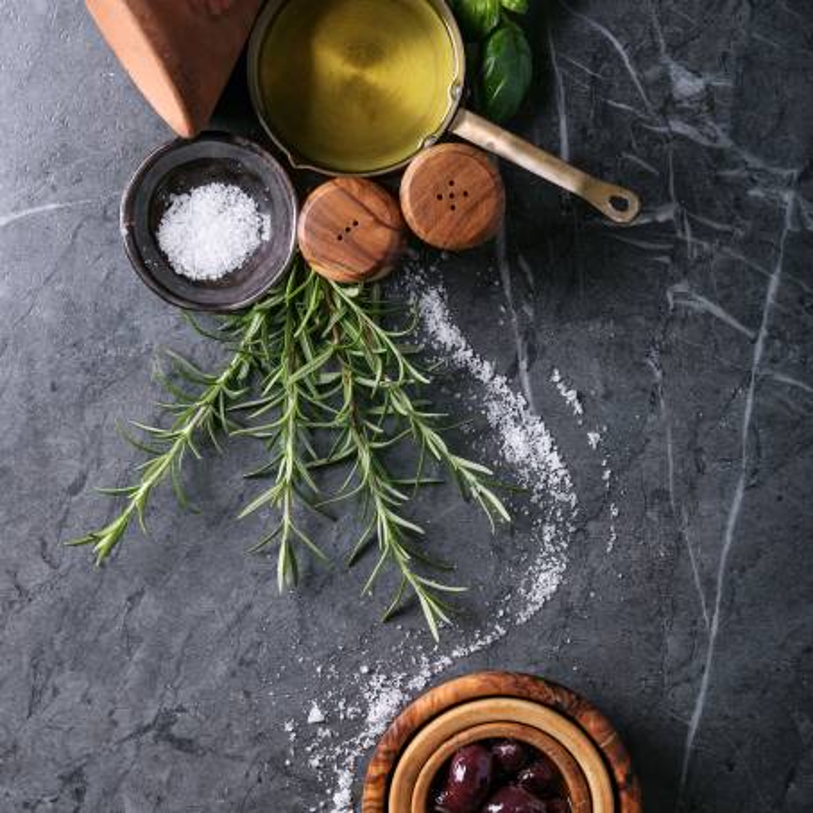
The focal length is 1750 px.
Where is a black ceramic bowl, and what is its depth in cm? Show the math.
Position in the image: (199, 172)
Edges: (171, 142), (251, 303)
Span in pixels = √((251 - 171)² + (303 - 142)²) = 180 px
Real span ≈ 8.0 cm
Distance from the camera = focal length × real span / span in pixels = 1750 × 8.0 / 180 = 77.8 cm
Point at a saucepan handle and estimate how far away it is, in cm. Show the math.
Position in the image: (548, 167)
Edges: (455, 119), (636, 213)
Span in pixels = √((636 - 455)² + (213 - 119)²) = 204 px
Real span ≈ 8.8 cm
Distance from the camera = focal length × real span / span in pixels = 1750 × 8.8 / 204 = 75.5 cm
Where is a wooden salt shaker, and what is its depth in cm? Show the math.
Position in the image: (351, 230)
Edges: (305, 201), (396, 260)
Span in pixels = √((396 - 305)² + (260 - 201)²) = 108 px
Real span ≈ 4.7 cm
Distance from the camera = focal length × real span / span in pixels = 1750 × 4.7 / 108 = 76.2 cm
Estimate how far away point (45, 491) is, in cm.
80.5
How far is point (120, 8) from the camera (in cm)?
71.5
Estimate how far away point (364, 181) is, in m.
0.76
